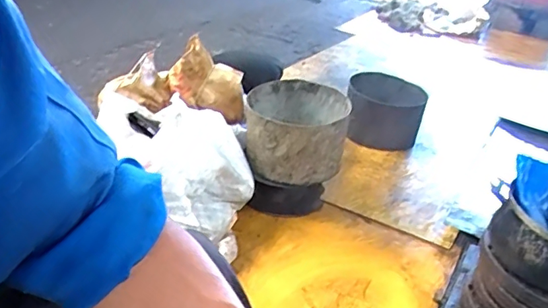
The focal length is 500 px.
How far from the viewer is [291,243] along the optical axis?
1.32 metres

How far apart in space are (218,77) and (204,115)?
6.40 inches

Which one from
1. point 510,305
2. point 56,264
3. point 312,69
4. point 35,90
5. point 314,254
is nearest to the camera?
point 35,90

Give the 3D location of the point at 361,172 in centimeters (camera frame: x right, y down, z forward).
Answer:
(29.2, 6.1, 168.6)

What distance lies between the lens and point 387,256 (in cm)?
130.4

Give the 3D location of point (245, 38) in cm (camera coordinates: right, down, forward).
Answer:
(-14.6, -59.9, 259.5)

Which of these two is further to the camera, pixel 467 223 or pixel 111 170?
pixel 467 223

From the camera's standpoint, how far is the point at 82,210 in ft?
1.10

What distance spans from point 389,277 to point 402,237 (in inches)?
7.39

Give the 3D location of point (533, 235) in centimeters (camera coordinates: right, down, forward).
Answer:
(47.3, 14.9, 93.2)

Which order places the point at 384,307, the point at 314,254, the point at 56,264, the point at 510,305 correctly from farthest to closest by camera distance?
the point at 314,254, the point at 384,307, the point at 510,305, the point at 56,264

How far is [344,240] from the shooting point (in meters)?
1.34

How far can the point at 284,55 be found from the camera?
2441mm

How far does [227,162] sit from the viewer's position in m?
1.26

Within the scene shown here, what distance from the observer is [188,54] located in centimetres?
131.8

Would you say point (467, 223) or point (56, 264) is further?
point (467, 223)

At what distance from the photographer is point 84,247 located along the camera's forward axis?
0.33m

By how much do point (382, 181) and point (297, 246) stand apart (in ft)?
1.49

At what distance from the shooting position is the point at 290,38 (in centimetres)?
253.6

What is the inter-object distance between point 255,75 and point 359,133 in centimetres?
43.7

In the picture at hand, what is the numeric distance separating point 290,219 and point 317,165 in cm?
18.0

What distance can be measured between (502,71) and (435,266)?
1.67 meters

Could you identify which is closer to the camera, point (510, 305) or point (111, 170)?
point (111, 170)
